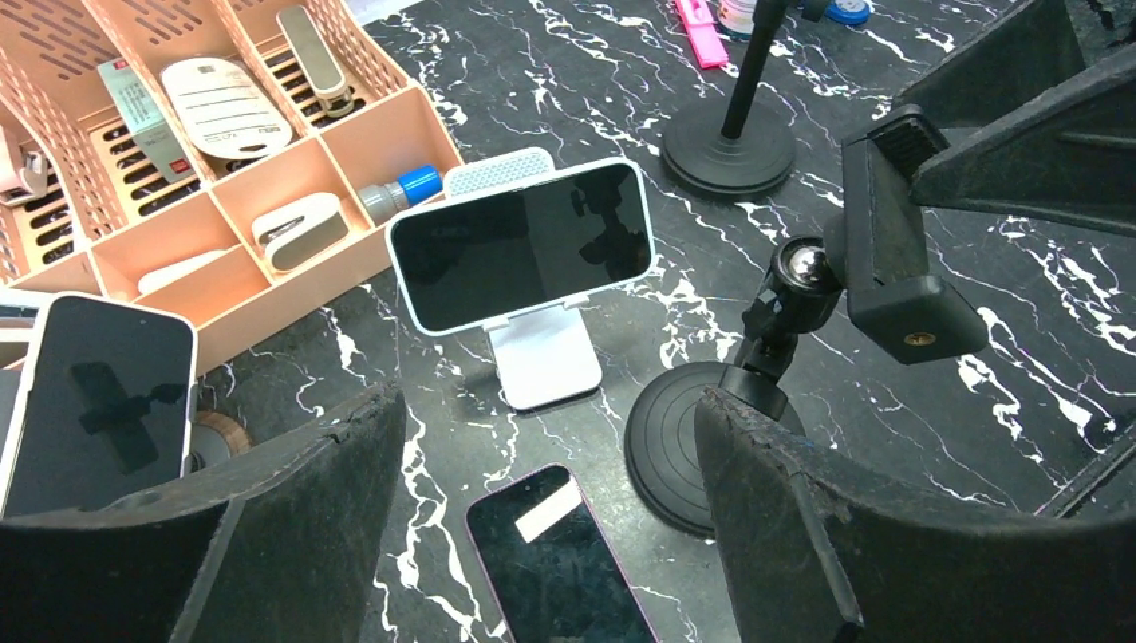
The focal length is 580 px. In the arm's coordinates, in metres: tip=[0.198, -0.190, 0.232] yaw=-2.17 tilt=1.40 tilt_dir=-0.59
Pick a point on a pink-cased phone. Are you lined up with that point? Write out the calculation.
Pink-cased phone: at (549, 465)
Going straight down, the gripper lands at: (570, 543)
Error right in the image ≈ -0.012 m
Error up in the image ≈ 0.048 m
Image right, in the arm's axes = (cos(yaw), sin(yaw)) = (cos(-2.17), sin(-2.17)) = (-0.564, -0.826)
Image up, in the arm's axes = (-sin(yaw), cos(yaw)) = (0.826, -0.564)
Move = error right · image right + error up · image up = -0.012 · (-0.564, -0.826) + 0.048 · (0.826, -0.564) = (0.046, -0.017) m
Goal = tip + move = (0.198, -0.190) + (0.046, -0.017) = (0.244, -0.207) m
Length of the move = √(0.046² + (-0.017)²) = 0.049 m
Lined up (within 0.02 m)? 0.049 ≥ 0.02, so no
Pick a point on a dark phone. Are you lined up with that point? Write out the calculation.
Dark phone: at (101, 429)
Going straight down, the gripper lands at: (570, 543)
Error right in the image ≈ -0.236 m
Error up in the image ≈ 0.042 m
Image right, in the arm's axes = (cos(yaw), sin(yaw)) = (cos(-2.17), sin(-2.17)) = (-0.564, -0.826)
Image up, in the arm's axes = (-sin(yaw), cos(yaw)) = (0.826, -0.564)
Move = error right · image right + error up · image up = -0.236 · (-0.564, -0.826) + 0.042 · (0.826, -0.564) = (0.168, 0.171) m
Goal = tip + move = (0.198, -0.190) + (0.168, 0.171) = (0.366, -0.019) m
Length of the move = √(0.168² + 0.171²) = 0.240 m
Lined up (within 0.02 m)? 0.240 ≥ 0.02, so no
